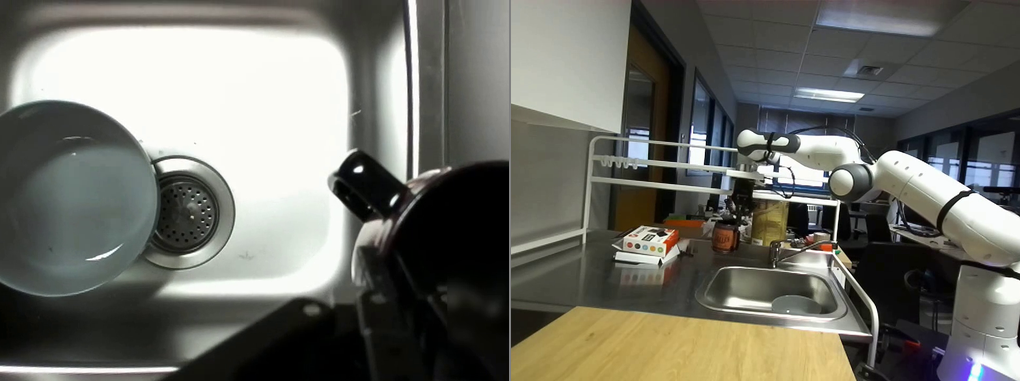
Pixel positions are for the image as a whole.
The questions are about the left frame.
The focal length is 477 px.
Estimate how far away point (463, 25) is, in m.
0.365
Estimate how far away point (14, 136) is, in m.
0.453
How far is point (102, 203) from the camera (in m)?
0.496
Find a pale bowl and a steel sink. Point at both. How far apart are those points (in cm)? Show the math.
Pale bowl: at (50, 201), depth ≈ 49.1 cm
Steel sink: at (288, 247), depth ≈ 50.5 cm
Difference in the image plane ≈ 25.0 cm
Depth difference = 50.5 - 49.1 = 1.4 cm
Total distance = sqrt(difference in the image plane^2 + depth difference^2) = sqrt(25.0^2 + 1.4^2) = 25.0 cm
